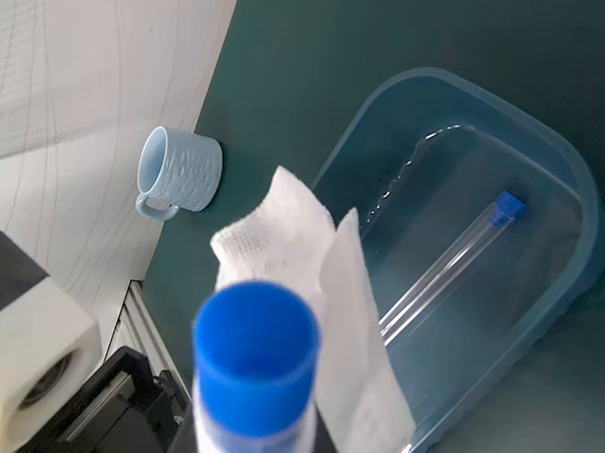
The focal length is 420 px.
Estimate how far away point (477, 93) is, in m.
0.238
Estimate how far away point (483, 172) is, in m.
0.286
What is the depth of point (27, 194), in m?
0.618
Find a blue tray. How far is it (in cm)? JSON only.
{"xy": [438, 146], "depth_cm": 31.7}
